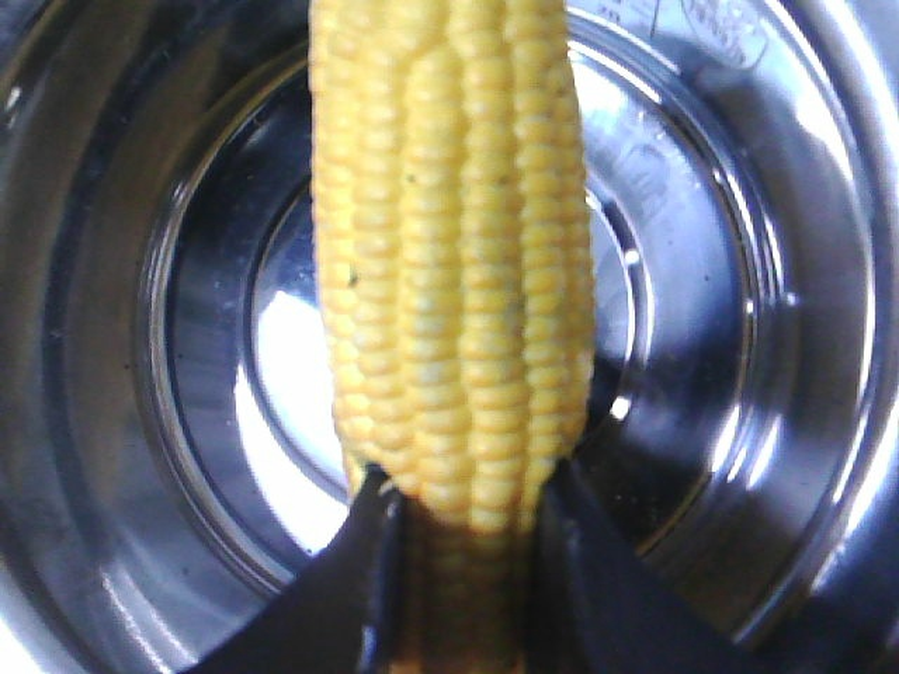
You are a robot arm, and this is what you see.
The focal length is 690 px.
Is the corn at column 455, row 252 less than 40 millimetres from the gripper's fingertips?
No.
